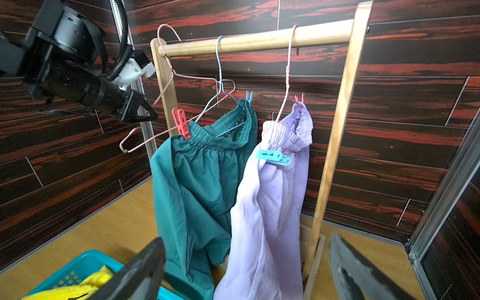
the red clothespin located at (179,114) depth along approach from the fingertips - 23 cm
remaining stroke from the fingertips to the light blue clothespin located at (275,157) - 13 cm
TCP aim correction toward the red clothespin located at (179,114) - left by 12 cm and up by 1 cm
the light blue clothespin located at (275,157) side-to-side offset relative to the gripper - right by 4 cm
